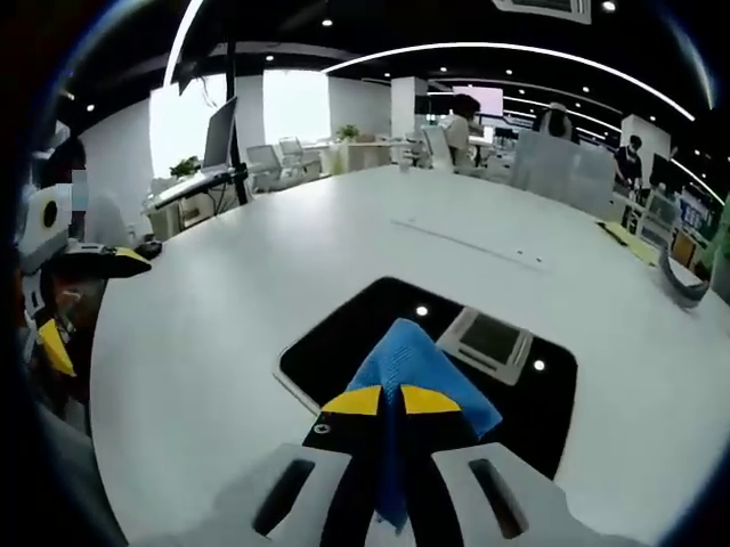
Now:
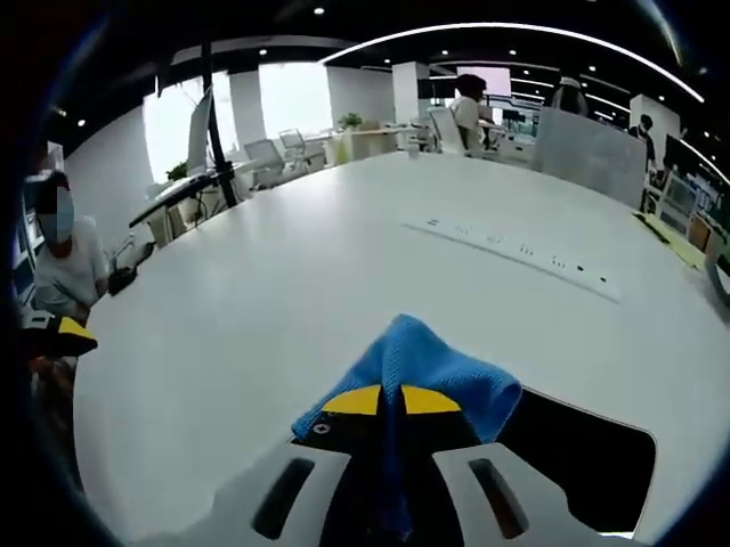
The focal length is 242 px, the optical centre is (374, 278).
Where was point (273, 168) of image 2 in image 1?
[272, 172]
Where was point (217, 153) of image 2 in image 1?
[233, 154]
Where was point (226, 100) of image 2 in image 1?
hidden
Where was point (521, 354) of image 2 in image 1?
[461, 291]
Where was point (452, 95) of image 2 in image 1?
[446, 112]
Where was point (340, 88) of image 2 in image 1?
[340, 98]
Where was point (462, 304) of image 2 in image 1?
[425, 265]
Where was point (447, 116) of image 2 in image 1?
[439, 135]
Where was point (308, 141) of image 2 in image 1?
[306, 149]
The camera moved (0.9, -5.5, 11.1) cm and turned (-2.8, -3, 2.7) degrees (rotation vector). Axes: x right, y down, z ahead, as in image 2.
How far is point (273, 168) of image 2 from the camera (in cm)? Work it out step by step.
Same point in image 1: (272, 172)
Lens distortion: too large to triangulate
Estimated depth ≈ 250.0 cm
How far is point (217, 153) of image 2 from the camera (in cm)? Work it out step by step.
Same point in image 1: (233, 154)
Lens distortion: too large to triangulate
Estimated depth ≈ 54.4 cm
